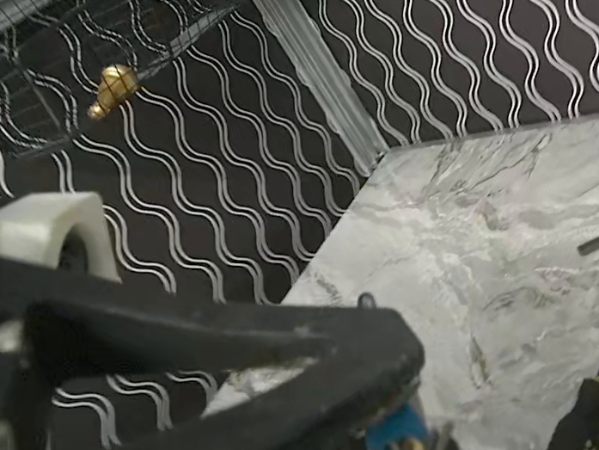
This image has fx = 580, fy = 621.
Measure how much further back the point at (264,103) is relative to the point at (514,351). Give it in inches.
Answer: Approx. 13.5 in.
Measure how much further back the point at (16,113) is relative to the point at (503,270). Give it in inches.
Answer: Approx. 3.9 in.
Measure how much further back the point at (506,131) is relative to the point at (230,311). Give it in inches.
Answer: Approx. 22.4 in.
Need depth of the point at (526,268) from the camera. Give it in inches.
Answer: Approx. 19.0 in.
Distance from the point at (503,270) to the point at (264,103), in inches?
Answer: Approx. 15.9 in.
